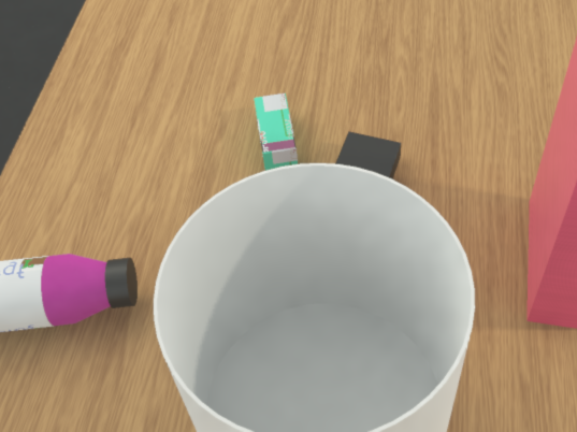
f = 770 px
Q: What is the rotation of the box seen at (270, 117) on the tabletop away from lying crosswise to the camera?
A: about 82°
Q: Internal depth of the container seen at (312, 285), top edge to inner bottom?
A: about 13.4 cm
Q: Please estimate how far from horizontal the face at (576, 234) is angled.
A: about 90°
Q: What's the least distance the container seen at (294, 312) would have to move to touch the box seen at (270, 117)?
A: about 10.9 cm
